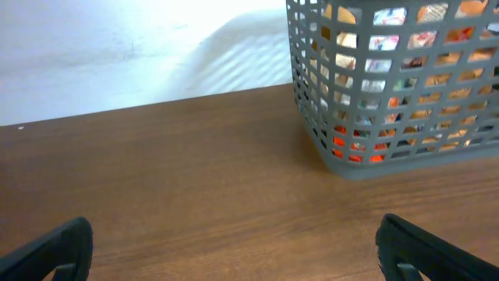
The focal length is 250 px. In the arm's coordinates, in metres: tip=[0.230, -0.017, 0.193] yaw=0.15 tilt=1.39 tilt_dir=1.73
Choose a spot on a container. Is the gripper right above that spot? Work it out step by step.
Container: pixel (390, 93)
Where the gripper would land: below the image
Error right in the image: about 0.148 m
Error up in the image: about 0.187 m
Image right, in the arm's axes = (cos(yaw), sin(yaw)) = (cos(0.15), sin(0.15)) = (0.989, 0.149)
Image up, in the arm's axes = (-sin(yaw), cos(yaw)) = (-0.149, 0.989)
Move = error right * image right + error up * image up = 0.148 * (0.989, 0.149) + 0.187 * (-0.149, 0.989) = (0.119, 0.207) m
Goal = tip + move = (0.230, -0.017) + (0.119, 0.207) = (0.349, 0.190) m
Distance to move = sqrt(0.119^2 + 0.207^2) = 0.239 m
Lined up (within 0.02 m)? 0.239 >= 0.02, so no
